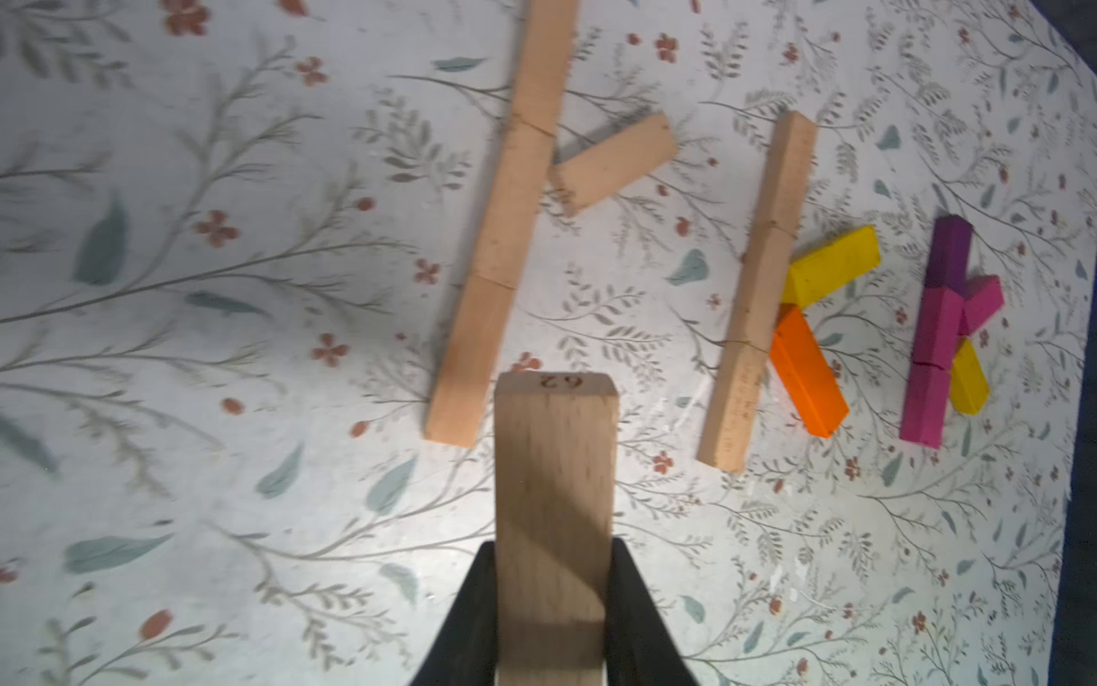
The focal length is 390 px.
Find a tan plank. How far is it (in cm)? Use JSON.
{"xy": [641, 148], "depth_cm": 21.2}
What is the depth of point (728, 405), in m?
0.235
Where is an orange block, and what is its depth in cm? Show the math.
Location: (805, 373)
Edge pixels: (783, 382), (825, 360)
Apparent size = √((825 - 783)² + (382 - 360)²) = 47 px
Real size ≈ 3.2 cm
Distance from the camera = focal length × real size / apparent size = 390 × 3.2 / 47 = 26.6 cm
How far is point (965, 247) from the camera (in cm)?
31.9
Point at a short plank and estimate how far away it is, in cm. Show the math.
Location: (725, 437)
Edge pixels: (719, 468), (799, 114)
Apparent size = √((799 - 719)² + (468 - 114)²) = 363 px
Real size ≈ 22.0 cm
Distance from the camera = focal length × real size / apparent size = 390 × 22.0 / 363 = 23.6 cm
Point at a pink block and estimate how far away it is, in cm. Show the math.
Location: (927, 384)
Edge pixels: (919, 443), (931, 365)
Apparent size = √((931 - 919)² + (443 - 365)²) = 79 px
Real size ≈ 5.9 cm
Distance from the camera = focal length × real size / apparent size = 390 × 5.9 / 79 = 29.1 cm
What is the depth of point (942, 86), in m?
0.328
